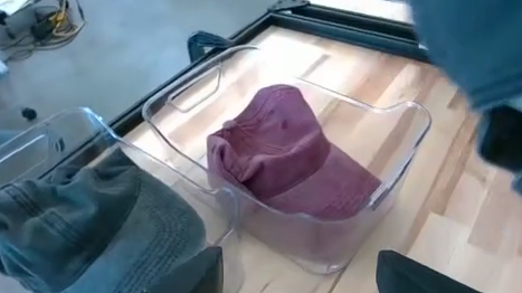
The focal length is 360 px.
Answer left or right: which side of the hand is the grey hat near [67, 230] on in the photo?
Left.
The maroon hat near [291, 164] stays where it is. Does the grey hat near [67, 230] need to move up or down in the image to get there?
Up.
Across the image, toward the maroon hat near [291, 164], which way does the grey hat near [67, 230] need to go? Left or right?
Right.
